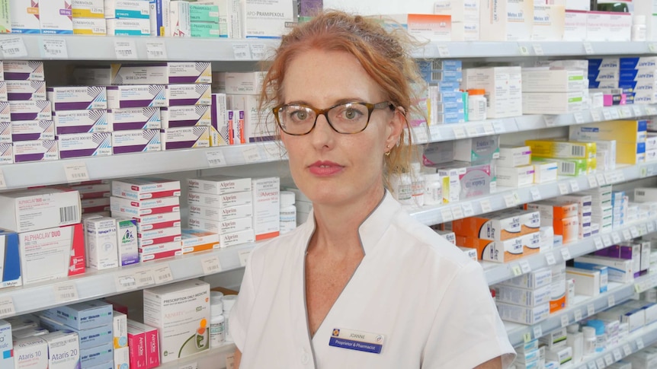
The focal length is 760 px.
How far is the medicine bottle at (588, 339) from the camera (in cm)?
436.3
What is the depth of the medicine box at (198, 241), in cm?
272.7
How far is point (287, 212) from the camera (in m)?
2.967
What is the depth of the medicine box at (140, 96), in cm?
246.9
